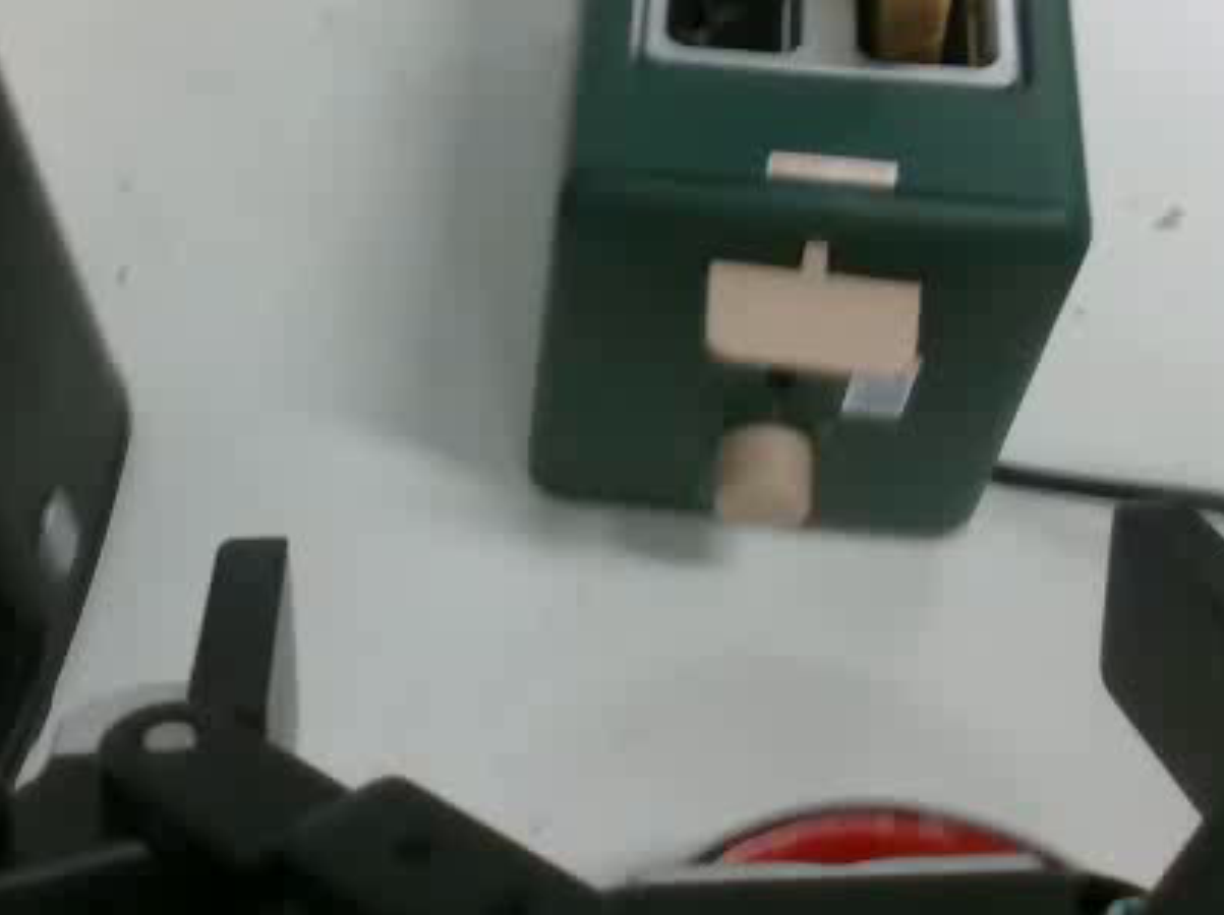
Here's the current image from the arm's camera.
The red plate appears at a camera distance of 48.4 centimetres.
